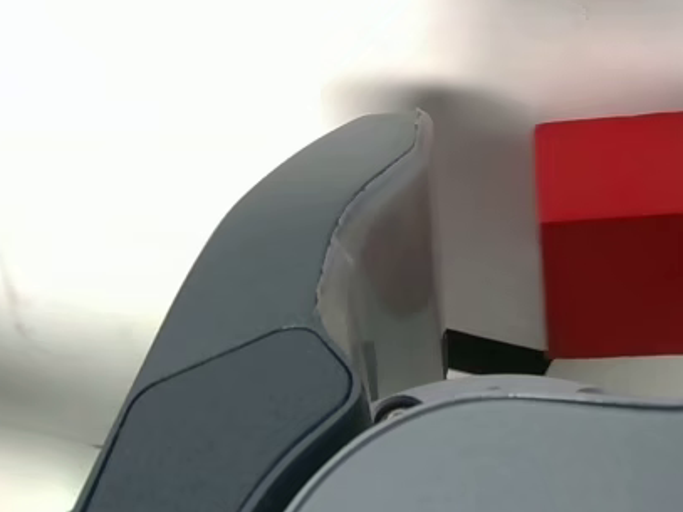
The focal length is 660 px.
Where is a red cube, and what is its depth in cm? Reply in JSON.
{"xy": [638, 195], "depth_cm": 12.3}
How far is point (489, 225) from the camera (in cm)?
17.7
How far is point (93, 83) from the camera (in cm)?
16.6
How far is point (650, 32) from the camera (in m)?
0.143
